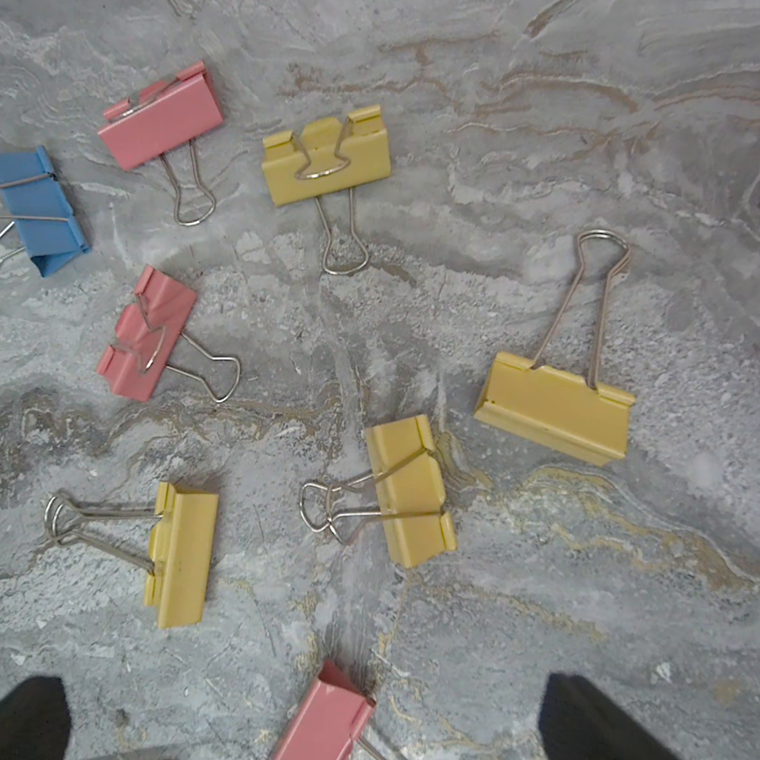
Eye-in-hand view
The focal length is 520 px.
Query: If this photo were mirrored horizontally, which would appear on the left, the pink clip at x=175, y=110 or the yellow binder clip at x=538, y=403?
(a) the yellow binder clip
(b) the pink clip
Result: a
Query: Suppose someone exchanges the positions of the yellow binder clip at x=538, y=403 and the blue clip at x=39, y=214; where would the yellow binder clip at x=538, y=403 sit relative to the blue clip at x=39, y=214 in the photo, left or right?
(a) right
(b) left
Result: b
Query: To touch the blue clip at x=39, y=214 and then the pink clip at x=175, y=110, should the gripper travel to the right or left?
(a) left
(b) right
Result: b
